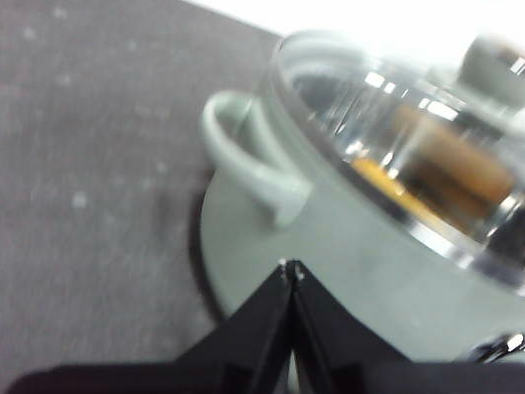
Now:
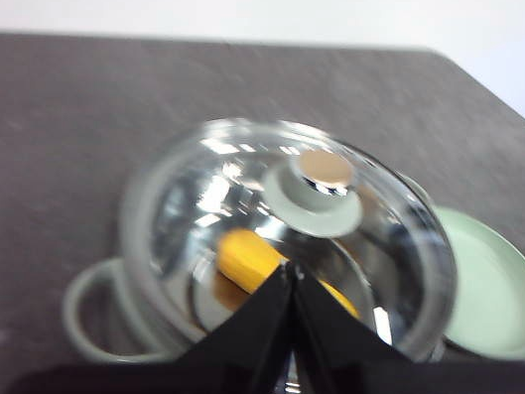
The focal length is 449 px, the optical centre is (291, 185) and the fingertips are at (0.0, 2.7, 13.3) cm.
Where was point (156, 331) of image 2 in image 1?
[298, 163]
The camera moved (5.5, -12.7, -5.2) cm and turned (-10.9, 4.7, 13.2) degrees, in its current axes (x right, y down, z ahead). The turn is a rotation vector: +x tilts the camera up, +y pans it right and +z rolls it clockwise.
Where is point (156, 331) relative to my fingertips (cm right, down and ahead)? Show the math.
Match in image 1: (298, 163)
Lens distortion: small
Corrected for the turn = (298, 163) rotated by (10.9, -4.7, -13.2) degrees = (246, 79)
Shift in y = 79 - 331 = -252 px
Pixels from centre = 79 - 185 = -106 px
Depth = (focal length × move down - pixels from centre × move ahead) / shift = (449 × (-12.7) - (-106) × (-5.2)) / (-252) = (-5702.3 - 551.2) / (-252) = -6253.5 / (-252) = 24.8 cm
Right of the camera = (x - centre x) × depth / focal length = (156 - 291) × 24.8 / 449 = -7.5 cm
Down from the camera = (y - centre y) × depth / focal length = (331 - 185) × 24.8 / 449 = 8.1 cm
From the fingertips = (right, down, depth) - fingertips = (-7.5, 8.1, 24.8) - (0.0, 2.7, 13.3) = (-7.5, 5.4, 11.5) cm
Between the fingers? no
